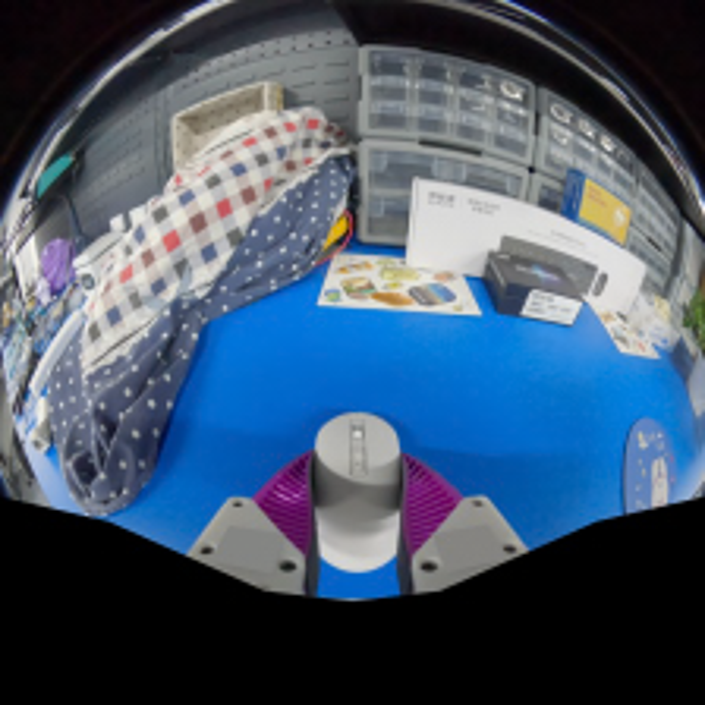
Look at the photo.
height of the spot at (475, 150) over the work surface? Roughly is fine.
20 centimeters
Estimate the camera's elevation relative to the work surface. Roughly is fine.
20 centimeters
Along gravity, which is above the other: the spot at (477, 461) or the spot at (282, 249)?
the spot at (282, 249)
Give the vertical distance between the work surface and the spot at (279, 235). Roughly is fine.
8 centimeters
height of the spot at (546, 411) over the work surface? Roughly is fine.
0 centimeters
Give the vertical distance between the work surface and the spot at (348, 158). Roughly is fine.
16 centimeters
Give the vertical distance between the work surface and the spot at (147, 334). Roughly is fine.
4 centimeters
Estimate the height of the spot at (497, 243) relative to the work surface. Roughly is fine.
7 centimeters
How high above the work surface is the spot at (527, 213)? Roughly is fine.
13 centimeters
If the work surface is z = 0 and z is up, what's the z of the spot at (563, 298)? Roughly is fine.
4 centimeters
